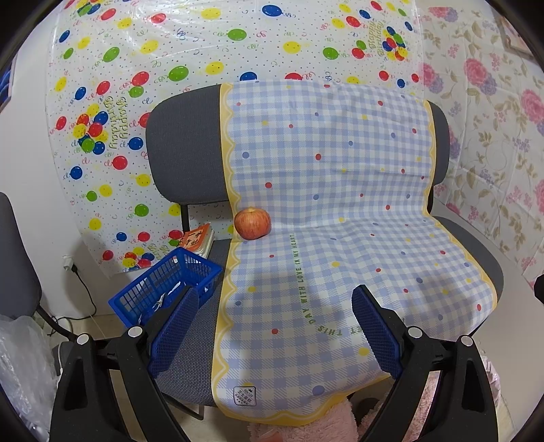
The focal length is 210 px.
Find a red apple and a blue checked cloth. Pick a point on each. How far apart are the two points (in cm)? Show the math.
Red apple: at (252, 223), depth ≈ 44.6 cm
Blue checked cloth: at (339, 162), depth ≈ 44.7 cm
Difference in the image plane ≈ 24.2 cm
Depth difference = 44.7 − 44.6 = 0.1 cm
Straight-line distance = √(difference in the image plane² + depth difference²) = √(24.2² + 0.1²) = 24.2 cm
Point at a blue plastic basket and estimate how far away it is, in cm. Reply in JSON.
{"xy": [182, 267], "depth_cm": 35.8}
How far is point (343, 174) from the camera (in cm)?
46.4
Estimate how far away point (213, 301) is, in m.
0.330
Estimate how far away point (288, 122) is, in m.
0.401
